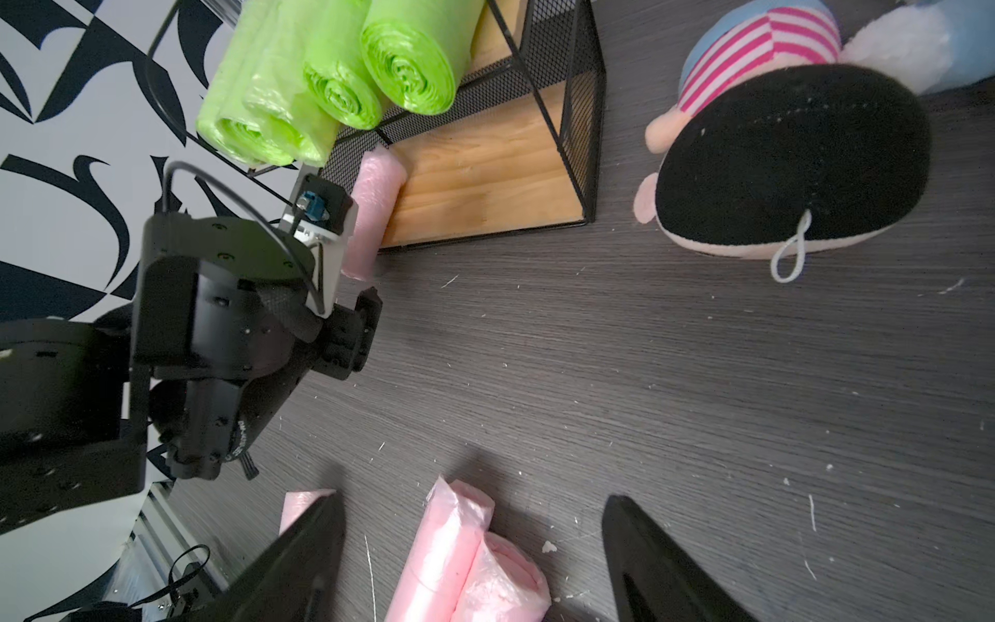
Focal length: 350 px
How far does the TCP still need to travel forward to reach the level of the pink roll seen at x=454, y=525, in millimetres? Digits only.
93
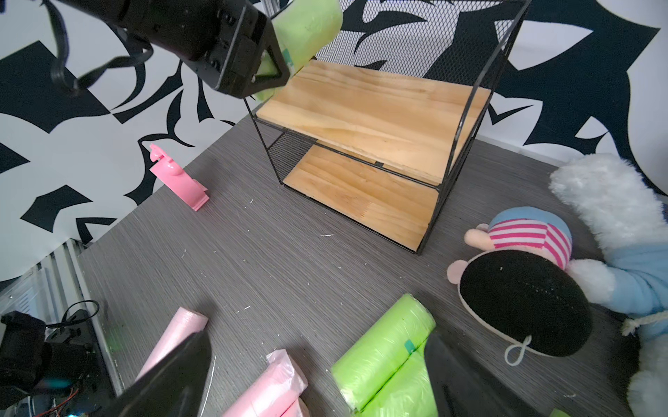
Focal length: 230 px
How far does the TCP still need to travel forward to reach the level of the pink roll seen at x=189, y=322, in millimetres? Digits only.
180
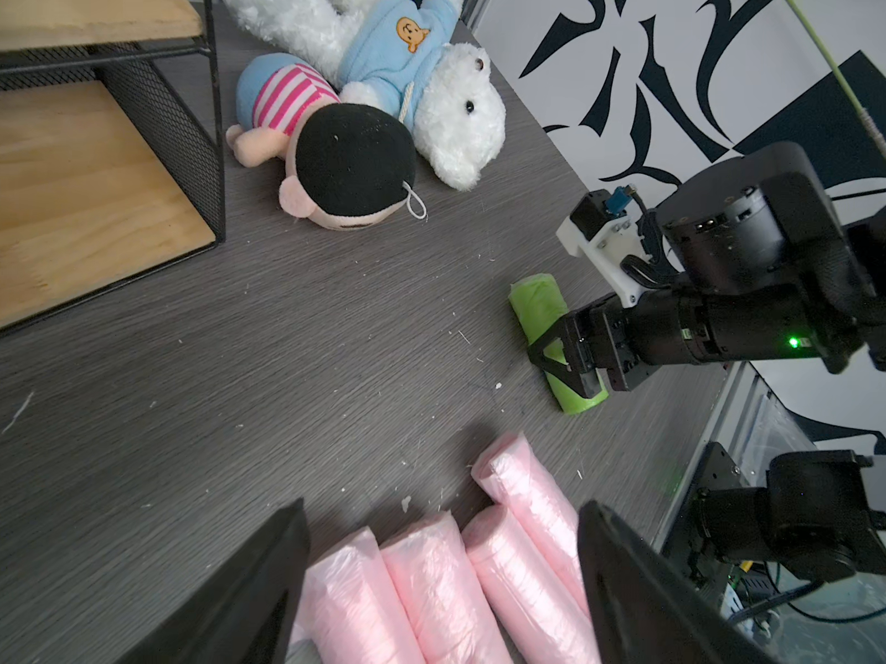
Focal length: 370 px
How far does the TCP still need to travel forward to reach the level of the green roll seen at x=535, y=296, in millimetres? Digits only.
290
